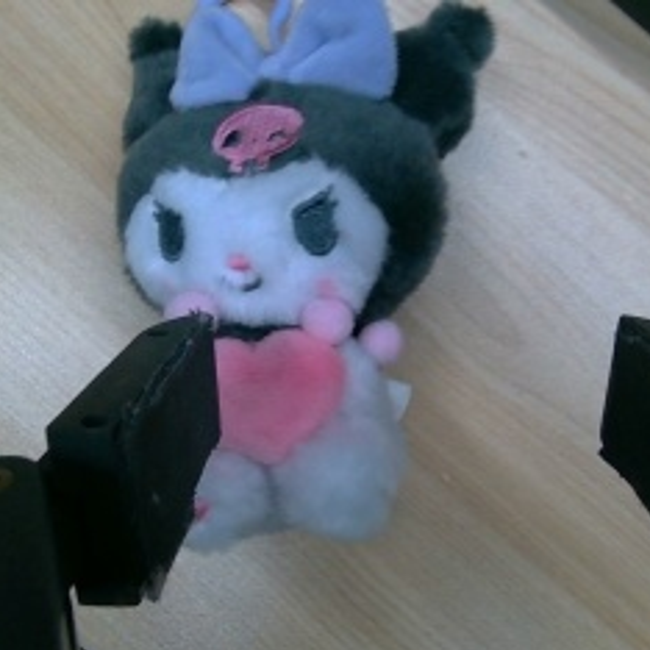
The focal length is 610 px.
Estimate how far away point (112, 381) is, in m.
0.075
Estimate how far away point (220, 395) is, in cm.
11.2
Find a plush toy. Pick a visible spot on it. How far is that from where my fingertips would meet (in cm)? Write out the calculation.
Where the fingertips would meet: pixel (410, 368), depth: about 11.2 cm
Plush toy: pixel (293, 131), depth: about 12.1 cm
Ahead = object depth - fingertip depth = 12.1 - 11.2 = 0.9 cm
Right of the fingertips: about -2.3 cm
Down from the fingertips: about -4.7 cm
Straight-line distance = sqrt(ahead^2 + right^2 + down^2) = sqrt(0.9^2 + (-2.3)^2 + (-4.7)^2) = 5.3 cm
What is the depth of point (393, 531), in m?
0.160
